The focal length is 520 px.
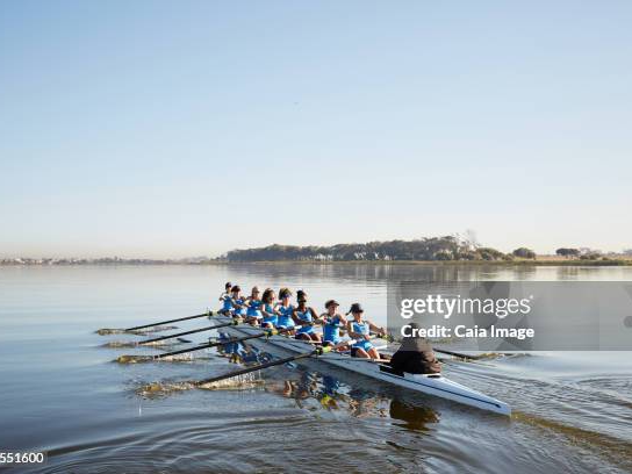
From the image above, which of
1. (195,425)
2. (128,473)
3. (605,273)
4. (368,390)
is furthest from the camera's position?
(605,273)

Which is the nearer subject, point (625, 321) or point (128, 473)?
point (128, 473)

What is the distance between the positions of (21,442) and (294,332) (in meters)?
9.71

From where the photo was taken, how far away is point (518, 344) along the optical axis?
19304mm

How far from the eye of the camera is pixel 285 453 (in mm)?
8349

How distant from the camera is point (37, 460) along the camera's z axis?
27.4 ft

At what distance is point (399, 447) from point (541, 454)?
221cm

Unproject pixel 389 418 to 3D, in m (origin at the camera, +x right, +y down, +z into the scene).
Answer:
(1.45, 3.57, 10.22)

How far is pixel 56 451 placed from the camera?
874 centimetres

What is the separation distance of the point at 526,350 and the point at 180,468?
1310 cm

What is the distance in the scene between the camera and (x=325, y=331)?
15.6 m

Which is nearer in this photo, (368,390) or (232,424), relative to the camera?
(232,424)

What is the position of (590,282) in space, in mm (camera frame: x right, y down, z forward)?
(25652, 4311, 48407)

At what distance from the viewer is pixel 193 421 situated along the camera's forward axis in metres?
10.1

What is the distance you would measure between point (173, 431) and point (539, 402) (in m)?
7.30

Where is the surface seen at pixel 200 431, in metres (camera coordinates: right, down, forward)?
(-2.09, 3.53, 9.50)

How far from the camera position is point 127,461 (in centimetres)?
812

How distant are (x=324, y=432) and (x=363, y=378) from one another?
4.23 m

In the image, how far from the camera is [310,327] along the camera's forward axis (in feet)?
57.2

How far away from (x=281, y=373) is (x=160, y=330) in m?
11.4

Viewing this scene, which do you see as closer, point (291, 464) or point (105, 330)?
point (291, 464)

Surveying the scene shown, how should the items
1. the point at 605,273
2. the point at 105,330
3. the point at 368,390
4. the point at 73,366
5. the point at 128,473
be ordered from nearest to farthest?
the point at 128,473
the point at 368,390
the point at 73,366
the point at 105,330
the point at 605,273

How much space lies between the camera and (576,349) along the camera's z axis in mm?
17397
